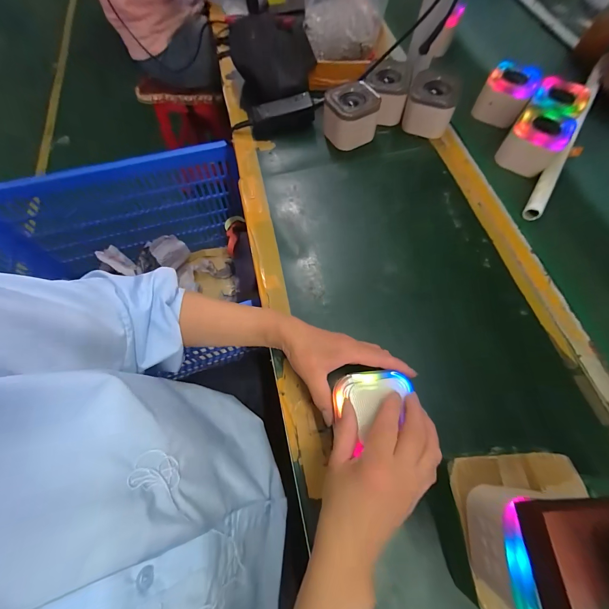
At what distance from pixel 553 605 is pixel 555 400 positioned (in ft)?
0.914

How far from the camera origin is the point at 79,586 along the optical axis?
0.533ft

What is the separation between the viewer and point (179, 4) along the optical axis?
0.796 m

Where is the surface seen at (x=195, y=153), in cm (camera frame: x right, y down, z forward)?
(-27.5, -38.1, 70.5)

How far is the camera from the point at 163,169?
0.727m

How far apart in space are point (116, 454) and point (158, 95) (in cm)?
128.0

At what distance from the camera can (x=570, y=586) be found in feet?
0.508

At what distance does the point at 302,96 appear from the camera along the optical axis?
0.550 m

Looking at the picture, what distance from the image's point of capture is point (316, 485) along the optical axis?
13.04 inches

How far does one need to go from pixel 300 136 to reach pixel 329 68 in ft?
0.489

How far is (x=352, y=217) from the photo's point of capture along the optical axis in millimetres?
477

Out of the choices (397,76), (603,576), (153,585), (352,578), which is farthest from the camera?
(397,76)

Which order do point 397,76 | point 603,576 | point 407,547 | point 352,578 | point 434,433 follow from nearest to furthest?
point 603,576, point 352,578, point 434,433, point 407,547, point 397,76

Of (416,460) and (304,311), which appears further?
(304,311)

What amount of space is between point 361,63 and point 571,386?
678mm

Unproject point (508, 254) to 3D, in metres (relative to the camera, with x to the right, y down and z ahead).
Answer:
(0.328, -0.081, 0.449)

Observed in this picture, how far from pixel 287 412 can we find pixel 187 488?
0.145m

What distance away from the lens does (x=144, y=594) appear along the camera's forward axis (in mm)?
185

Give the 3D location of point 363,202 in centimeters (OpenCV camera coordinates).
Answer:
(10.2, -17.8, 48.4)

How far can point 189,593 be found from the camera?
0.205 meters

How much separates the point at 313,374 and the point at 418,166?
0.439 m

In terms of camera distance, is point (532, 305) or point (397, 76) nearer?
point (532, 305)

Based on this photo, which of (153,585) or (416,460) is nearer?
(153,585)
